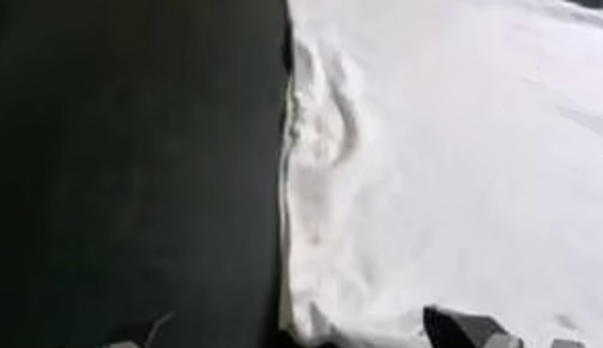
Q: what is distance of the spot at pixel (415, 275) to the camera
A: It's roughly 11.9 in from the lens.
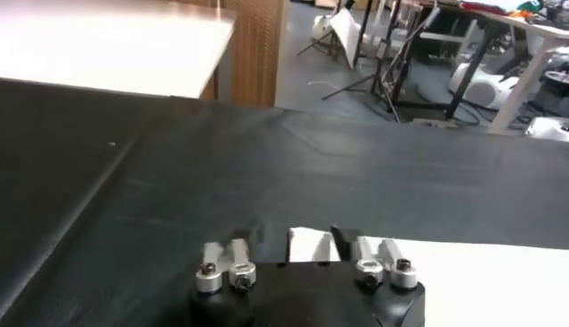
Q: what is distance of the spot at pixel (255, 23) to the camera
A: It's roughly 32.0 in from the lens.
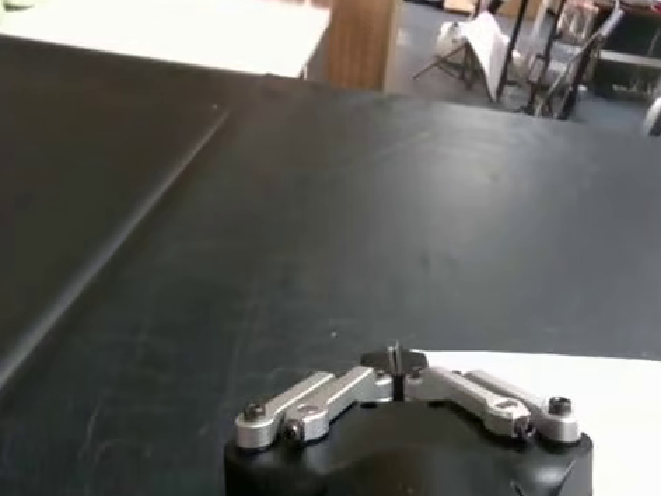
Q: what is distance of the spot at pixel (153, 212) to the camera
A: It's roughly 12.4 in from the lens.
